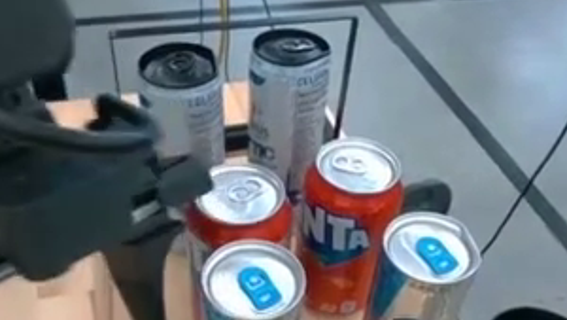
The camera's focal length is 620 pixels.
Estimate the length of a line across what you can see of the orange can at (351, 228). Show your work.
Physical size ≈ 12.7 cm
Endpoints: (351, 139), (351, 311)
Size in the image = 311 − 139 = 172 px
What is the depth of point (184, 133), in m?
0.40
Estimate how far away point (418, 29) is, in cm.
272.9
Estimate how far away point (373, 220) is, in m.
0.39
